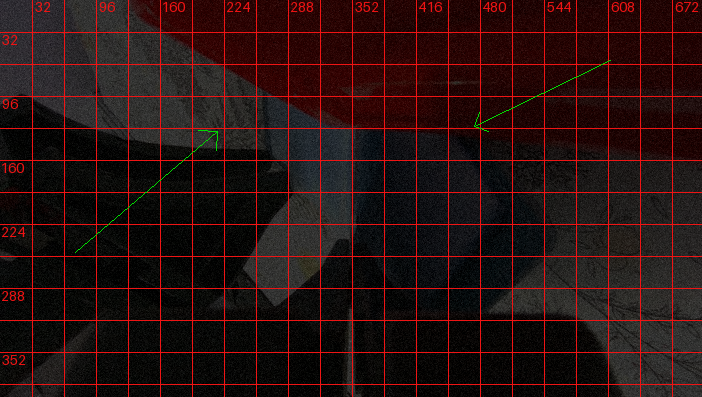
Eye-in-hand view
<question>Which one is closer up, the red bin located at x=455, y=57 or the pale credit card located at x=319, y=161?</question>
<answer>That's the red bin.</answer>
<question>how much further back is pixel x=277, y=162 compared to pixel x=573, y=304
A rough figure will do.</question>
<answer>Something like 0.10 m.</answer>
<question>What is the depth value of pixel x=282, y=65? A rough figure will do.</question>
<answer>It's about 0.09 m away.</answer>
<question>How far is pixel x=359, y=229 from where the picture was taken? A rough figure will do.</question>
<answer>I'd say 0.16 m.</answer>
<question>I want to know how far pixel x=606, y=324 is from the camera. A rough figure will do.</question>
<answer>It's roughly 0.12 m from the lens.</answer>
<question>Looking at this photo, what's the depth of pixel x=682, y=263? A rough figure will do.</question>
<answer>Pixel x=682, y=263 sits about 0.09 m away.</answer>
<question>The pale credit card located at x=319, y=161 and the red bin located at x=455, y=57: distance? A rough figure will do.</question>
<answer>roughly 0.10 m</answer>
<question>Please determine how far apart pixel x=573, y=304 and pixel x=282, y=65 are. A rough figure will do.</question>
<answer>~0.12 m</answer>
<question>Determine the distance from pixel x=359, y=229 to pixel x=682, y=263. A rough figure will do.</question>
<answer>It's about 0.11 m.</answer>
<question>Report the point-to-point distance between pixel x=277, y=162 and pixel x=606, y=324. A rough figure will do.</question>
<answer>Somewhere around 0.18 m.</answer>
